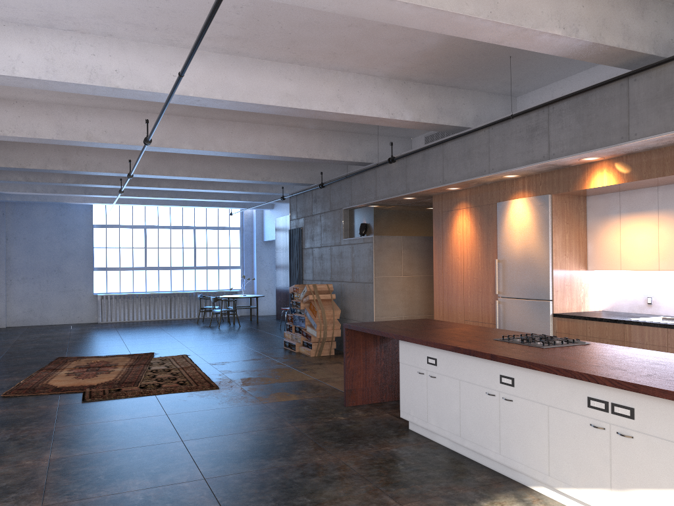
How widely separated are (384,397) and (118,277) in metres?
13.7

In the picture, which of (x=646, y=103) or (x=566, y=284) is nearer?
(x=646, y=103)

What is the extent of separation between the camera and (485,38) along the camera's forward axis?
4.75m

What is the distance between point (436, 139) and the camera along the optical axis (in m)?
10.4

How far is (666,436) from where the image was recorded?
3.18 metres

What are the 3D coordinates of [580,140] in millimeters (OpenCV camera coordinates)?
(2176, -1248, 5792)

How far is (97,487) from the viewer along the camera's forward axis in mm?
4337

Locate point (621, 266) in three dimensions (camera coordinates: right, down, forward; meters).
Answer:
(2.94, 0.01, 6.62)

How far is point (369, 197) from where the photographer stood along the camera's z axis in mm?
10034

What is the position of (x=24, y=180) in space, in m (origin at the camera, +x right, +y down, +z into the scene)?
(-7.03, -1.78, 12.12)

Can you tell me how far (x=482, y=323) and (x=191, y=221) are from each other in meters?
13.4

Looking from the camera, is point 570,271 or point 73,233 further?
point 73,233

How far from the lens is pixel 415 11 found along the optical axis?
13.9 ft

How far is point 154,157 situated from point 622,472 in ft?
34.1

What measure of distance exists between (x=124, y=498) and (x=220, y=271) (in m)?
15.7

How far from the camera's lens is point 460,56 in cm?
655

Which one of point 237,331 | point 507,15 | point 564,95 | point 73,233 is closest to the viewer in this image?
point 507,15

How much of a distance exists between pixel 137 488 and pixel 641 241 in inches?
216

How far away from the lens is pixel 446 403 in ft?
16.7

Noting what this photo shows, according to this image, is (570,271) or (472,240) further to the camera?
(472,240)

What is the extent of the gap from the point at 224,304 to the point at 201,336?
559 centimetres

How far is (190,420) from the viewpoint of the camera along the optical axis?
6215mm

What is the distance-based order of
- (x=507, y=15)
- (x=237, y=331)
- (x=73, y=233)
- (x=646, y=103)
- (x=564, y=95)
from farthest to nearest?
(x=73, y=233), (x=237, y=331), (x=564, y=95), (x=646, y=103), (x=507, y=15)
